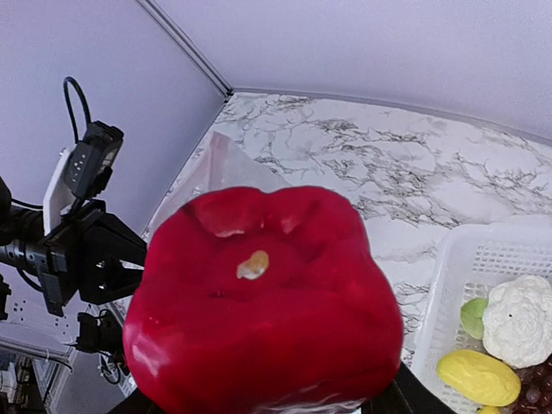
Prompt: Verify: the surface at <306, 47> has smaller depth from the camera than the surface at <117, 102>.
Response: yes

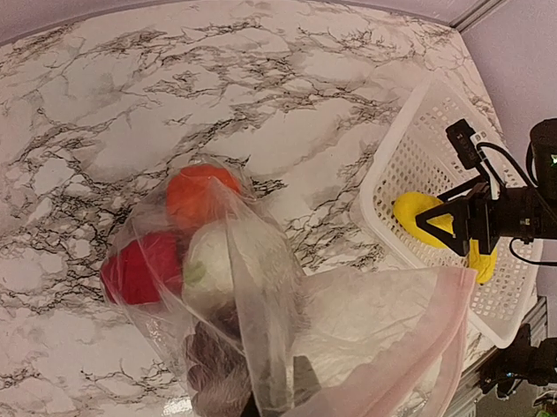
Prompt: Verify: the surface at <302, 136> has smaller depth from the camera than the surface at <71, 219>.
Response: no

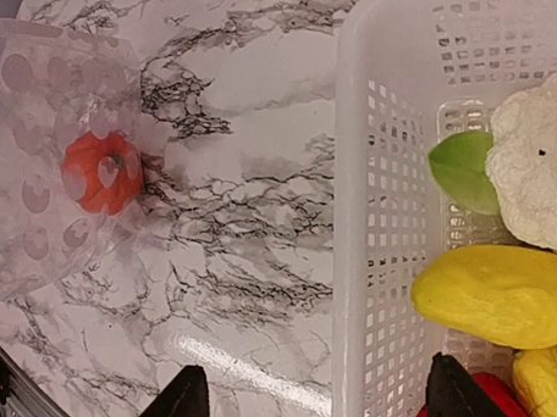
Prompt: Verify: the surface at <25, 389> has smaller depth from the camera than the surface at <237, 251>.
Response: no

